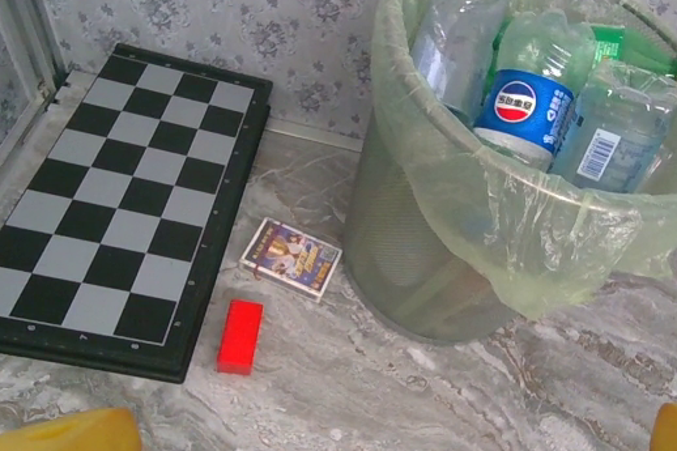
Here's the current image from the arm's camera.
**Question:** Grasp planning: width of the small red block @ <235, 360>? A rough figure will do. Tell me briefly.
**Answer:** Somewhere near 3 cm.

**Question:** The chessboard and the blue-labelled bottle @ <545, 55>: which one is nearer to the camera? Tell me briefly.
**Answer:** Looks like the blue-labelled bottle.

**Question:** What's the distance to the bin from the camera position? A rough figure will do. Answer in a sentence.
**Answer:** The bin sits about 31 cm away.

